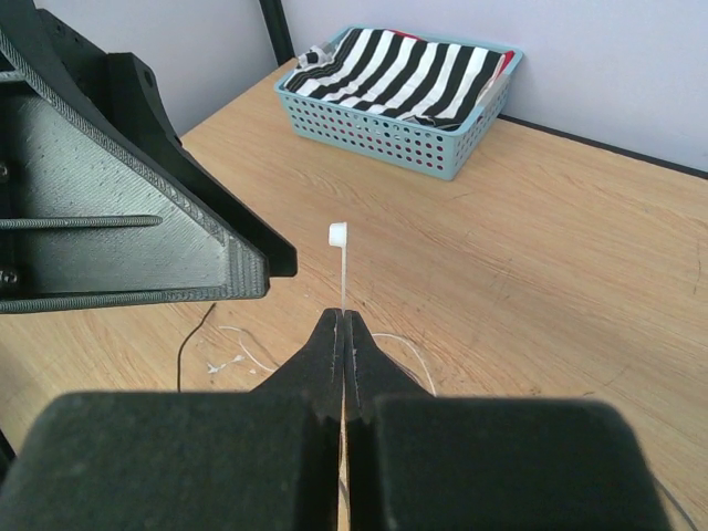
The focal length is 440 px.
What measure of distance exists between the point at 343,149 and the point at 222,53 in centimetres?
34.0

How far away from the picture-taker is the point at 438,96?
0.595 meters

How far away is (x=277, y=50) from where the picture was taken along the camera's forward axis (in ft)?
2.811

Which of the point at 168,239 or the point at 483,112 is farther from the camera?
the point at 483,112

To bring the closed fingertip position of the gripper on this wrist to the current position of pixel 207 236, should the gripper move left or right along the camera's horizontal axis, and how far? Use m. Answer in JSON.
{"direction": "left", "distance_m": 0.037}

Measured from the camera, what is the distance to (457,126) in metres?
0.526

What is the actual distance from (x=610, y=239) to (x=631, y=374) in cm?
16.1

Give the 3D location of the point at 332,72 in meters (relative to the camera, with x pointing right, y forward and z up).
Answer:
(-0.037, 0.657, 0.297)

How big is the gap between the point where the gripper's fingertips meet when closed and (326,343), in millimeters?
41

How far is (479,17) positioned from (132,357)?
0.619m

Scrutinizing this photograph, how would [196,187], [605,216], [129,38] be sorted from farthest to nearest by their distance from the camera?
1. [129,38]
2. [605,216]
3. [196,187]

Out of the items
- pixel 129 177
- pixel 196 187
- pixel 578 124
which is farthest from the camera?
pixel 578 124

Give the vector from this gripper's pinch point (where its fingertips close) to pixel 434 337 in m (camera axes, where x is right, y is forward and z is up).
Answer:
(0.084, 0.291, -0.053)

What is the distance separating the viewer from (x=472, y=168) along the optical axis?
579mm

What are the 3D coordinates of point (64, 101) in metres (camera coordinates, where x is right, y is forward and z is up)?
(-0.079, 0.116, 0.045)

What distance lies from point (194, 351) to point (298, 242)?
0.579 ft

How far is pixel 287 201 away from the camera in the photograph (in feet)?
1.952

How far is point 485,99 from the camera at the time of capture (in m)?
0.533

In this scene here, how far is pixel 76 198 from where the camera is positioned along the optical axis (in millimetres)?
123

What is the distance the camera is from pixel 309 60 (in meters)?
0.643

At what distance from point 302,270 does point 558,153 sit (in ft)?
1.212

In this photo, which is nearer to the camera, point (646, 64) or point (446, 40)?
point (646, 64)

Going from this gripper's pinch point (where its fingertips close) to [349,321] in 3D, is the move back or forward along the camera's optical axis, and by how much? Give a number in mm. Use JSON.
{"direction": "back", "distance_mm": 20}

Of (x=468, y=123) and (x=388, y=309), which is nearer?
(x=388, y=309)

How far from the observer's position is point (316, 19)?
772 millimetres

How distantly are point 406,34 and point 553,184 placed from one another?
0.313 meters

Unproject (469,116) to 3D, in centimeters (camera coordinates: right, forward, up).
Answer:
(13.5, 51.5, 18.0)
